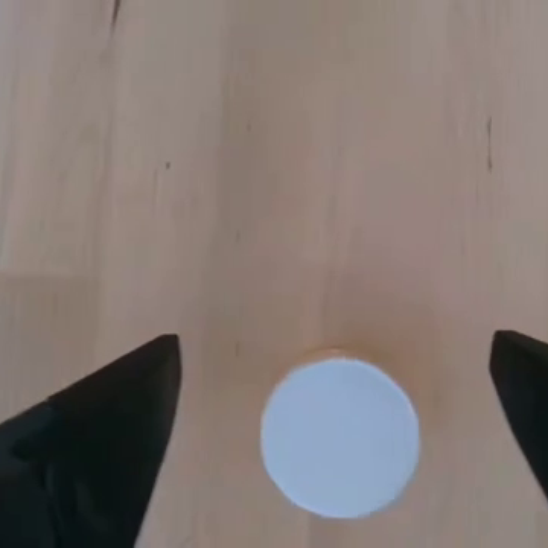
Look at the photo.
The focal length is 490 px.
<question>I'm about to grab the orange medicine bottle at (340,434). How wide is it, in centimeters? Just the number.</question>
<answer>4.5</answer>
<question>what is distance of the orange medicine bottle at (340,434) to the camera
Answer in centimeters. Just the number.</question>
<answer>13.9</answer>
